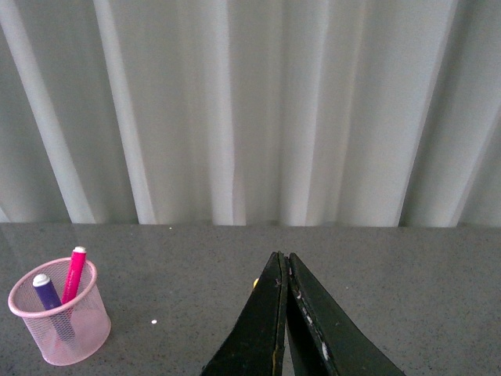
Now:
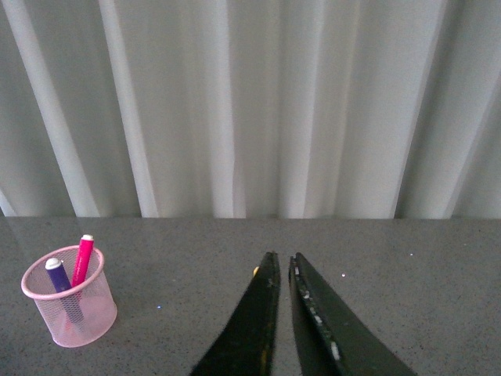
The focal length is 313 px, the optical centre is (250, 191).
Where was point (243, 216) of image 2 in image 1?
[243, 223]
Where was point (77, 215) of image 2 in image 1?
[73, 221]
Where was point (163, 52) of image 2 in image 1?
[160, 54]
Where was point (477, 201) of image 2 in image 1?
[483, 209]
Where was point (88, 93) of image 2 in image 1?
[83, 96]
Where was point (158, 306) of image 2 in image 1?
[154, 320]
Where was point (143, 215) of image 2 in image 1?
[140, 222]
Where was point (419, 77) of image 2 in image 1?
[427, 82]
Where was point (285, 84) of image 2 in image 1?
[287, 88]
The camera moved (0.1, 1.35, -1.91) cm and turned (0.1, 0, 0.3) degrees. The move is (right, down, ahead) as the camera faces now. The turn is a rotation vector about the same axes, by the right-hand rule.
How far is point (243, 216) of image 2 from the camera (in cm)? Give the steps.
Match in image 1: (243, 223)
Lens distortion: small
With the camera's turn undone = (243, 223) rotated by (-0.1, 0, -0.3) degrees = (243, 224)
Shift in y = 224 - 216 = 8 px, too small to triangulate
Depth ≈ 66.9 cm
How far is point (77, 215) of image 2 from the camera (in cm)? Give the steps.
Match in image 1: (73, 221)
Lens distortion: small
With the camera's turn undone = (73, 221) rotated by (-0.1, 0, -0.3) degrees = (73, 222)
Shift in y = 222 - 215 = 7 px, too small to triangulate
Depth ≈ 67.4 cm
